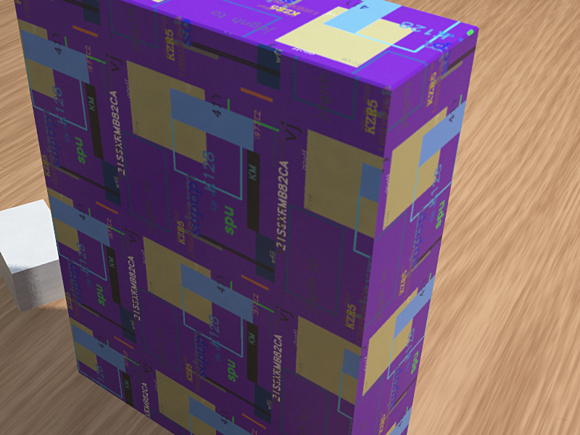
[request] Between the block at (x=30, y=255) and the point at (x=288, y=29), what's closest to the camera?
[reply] The point at (x=288, y=29).
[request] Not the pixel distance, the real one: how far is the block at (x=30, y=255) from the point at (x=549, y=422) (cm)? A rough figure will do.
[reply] 30 cm.
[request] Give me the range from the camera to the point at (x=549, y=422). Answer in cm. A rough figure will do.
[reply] 42 cm.
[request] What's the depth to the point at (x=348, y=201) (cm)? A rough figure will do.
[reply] 26 cm.
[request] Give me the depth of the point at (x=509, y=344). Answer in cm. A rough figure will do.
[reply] 46 cm.
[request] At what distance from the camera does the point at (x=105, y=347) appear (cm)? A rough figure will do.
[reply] 40 cm.
